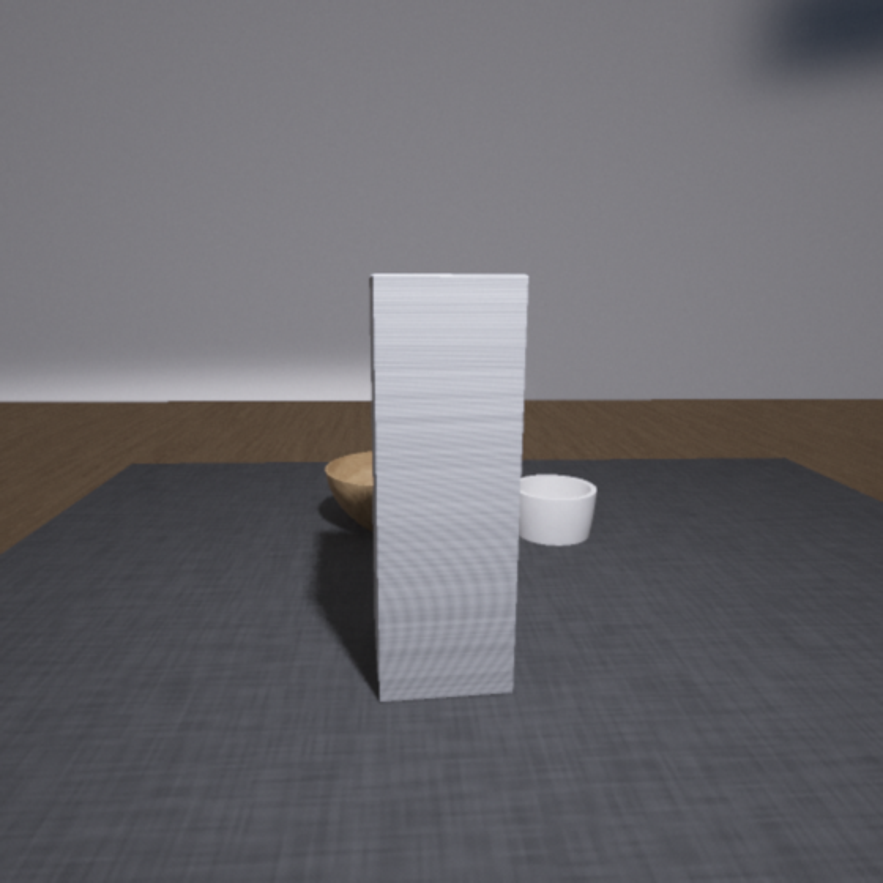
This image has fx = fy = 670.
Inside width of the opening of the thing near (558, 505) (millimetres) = 68 mm
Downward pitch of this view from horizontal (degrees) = 13°
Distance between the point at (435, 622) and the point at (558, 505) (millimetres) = 248 mm
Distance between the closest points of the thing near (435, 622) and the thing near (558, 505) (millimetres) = 151 mm
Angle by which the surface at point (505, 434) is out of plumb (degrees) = 0°
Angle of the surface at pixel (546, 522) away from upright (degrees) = 5°
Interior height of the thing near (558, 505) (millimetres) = 37 mm
